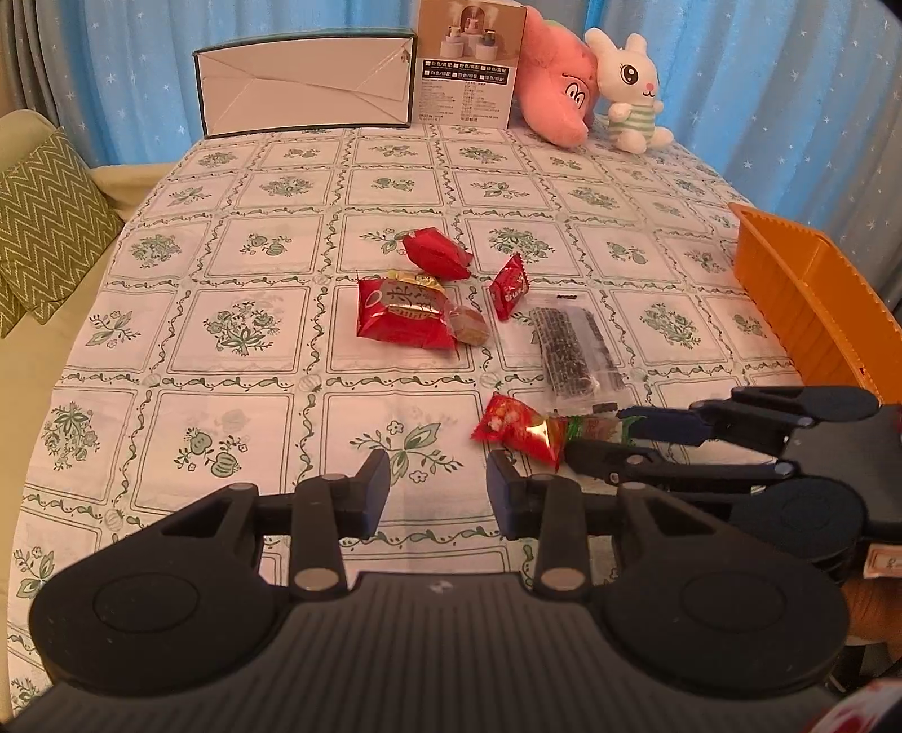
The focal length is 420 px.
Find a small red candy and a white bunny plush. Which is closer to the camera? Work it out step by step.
Small red candy: pixel (430, 250), depth ≈ 26.3 cm
White bunny plush: pixel (627, 75), depth ≈ 43.6 cm
Comparison: 26.3 < 43.6
Answer: small red candy
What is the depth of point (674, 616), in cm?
4.7
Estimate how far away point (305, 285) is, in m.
0.276
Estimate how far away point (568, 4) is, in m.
0.507
